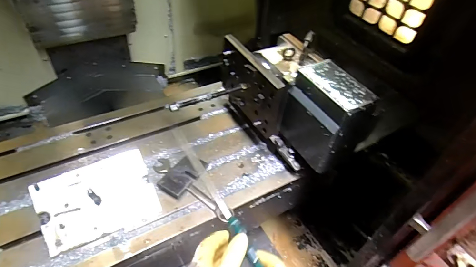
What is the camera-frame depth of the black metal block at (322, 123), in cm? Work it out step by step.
Opposite edges: (355, 78), (294, 149)
Real size parallel to the image plane ≈ 26.8 cm
Size in pixels = √((355 − 294)² + (149 − 78)²) = 94 px
Focal length ≈ 310 px
Distance = focal length × real size ÷ size in pixels = 310 × 26.8 ÷ 94 = 88.4 cm
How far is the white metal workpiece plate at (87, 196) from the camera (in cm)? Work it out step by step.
Opposite edges: (41, 230), (155, 188)
Real size parallel to the image plane ≈ 32.1 cm
Size in pixels = √((155 − 41)² + (230 − 188)²) = 121 px
Distance = focal length × real size ÷ size in pixels = 310 × 32.1 ÷ 121 = 82.2 cm
